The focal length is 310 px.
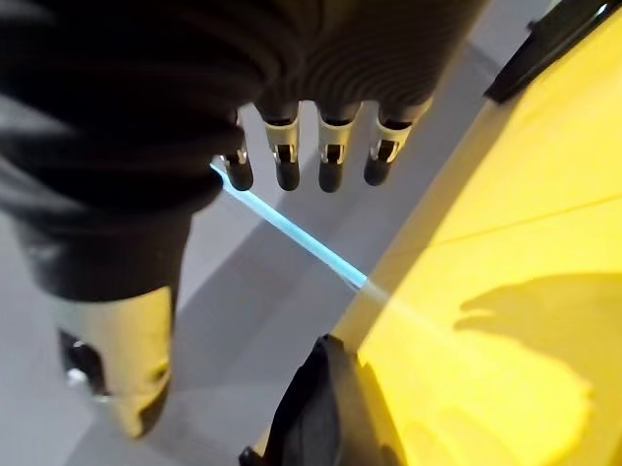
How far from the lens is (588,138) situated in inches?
10.58

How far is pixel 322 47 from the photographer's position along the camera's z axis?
78 mm

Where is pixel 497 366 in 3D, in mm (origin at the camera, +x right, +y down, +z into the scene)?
(115, 83, 195)

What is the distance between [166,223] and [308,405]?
27.1 cm

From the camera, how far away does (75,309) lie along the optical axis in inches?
3.02

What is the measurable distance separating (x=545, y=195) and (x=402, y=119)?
8.59 inches

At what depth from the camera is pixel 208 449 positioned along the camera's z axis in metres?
0.751

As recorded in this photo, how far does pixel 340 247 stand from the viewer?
89.2cm

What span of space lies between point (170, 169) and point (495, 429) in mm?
203

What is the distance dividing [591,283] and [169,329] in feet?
0.701

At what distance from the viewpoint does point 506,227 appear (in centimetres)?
29.7

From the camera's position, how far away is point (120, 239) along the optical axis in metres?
0.068

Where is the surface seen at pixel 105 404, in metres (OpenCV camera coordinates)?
(-0.071, 0.059, 0.102)

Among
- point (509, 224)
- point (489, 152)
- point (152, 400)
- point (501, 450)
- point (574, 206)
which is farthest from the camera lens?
point (489, 152)

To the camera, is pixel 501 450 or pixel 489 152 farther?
pixel 489 152

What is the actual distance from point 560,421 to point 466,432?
0.054m

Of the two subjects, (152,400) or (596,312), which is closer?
(152,400)

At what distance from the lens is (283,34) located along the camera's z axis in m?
0.065

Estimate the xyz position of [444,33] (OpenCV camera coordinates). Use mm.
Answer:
(33, -50, 81)

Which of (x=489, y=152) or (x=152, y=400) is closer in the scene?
(x=152, y=400)

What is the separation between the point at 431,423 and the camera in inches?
8.25

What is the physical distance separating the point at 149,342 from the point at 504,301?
0.233m

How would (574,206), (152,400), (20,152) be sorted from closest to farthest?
(20,152) < (152,400) < (574,206)
